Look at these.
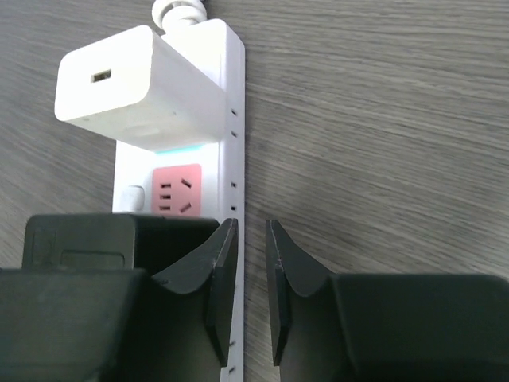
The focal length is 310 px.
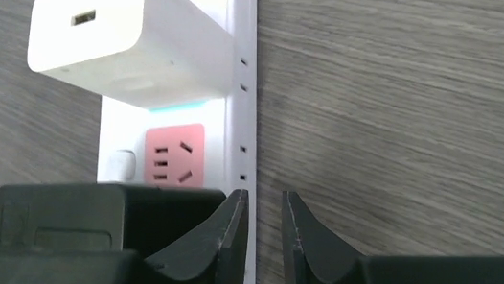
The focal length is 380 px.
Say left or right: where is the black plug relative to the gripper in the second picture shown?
left
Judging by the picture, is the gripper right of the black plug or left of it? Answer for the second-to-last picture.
right
